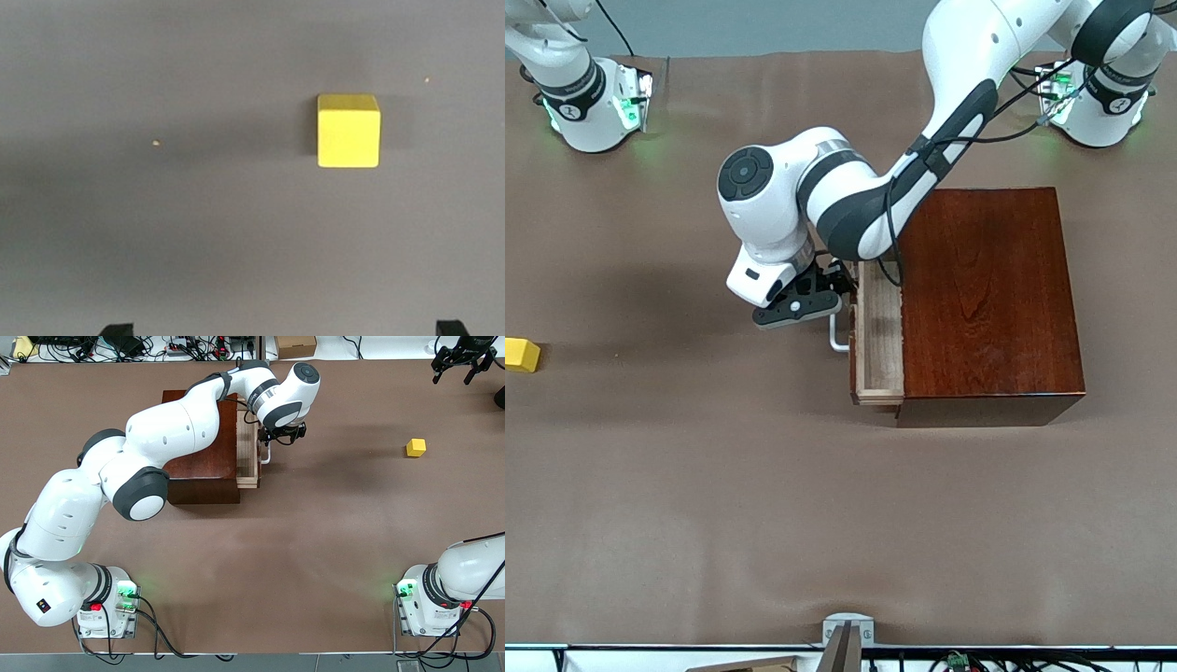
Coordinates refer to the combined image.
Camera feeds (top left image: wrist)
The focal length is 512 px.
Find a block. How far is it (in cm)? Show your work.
Location: (348, 131)
Edges: (348, 94), (348, 168)
Size in pixels = 168 - 94 = 74 px
Actual size ≈ 6.4 cm
Depth = focal length · actual size / size in pixels = 512 · 6.4 / 74 = 44.3 cm
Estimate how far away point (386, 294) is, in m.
0.527
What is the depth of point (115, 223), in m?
0.493
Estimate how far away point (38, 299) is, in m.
0.527
